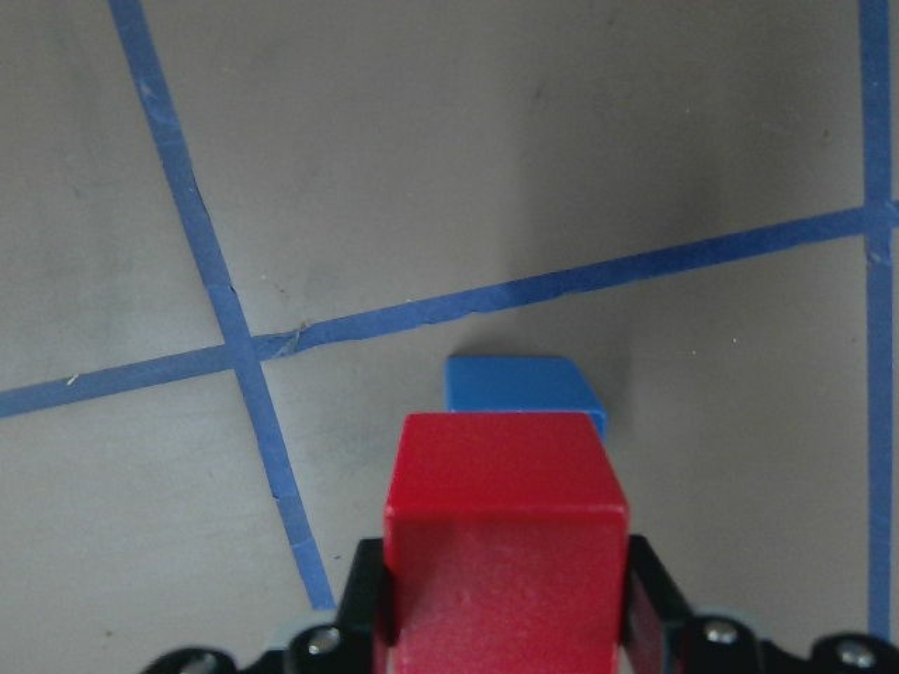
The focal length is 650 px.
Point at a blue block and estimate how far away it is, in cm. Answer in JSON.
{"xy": [482, 382], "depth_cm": 22.1}
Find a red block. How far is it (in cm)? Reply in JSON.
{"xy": [507, 509], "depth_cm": 13.0}
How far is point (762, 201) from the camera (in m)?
0.232
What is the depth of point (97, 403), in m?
0.247
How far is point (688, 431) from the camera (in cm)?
25.9
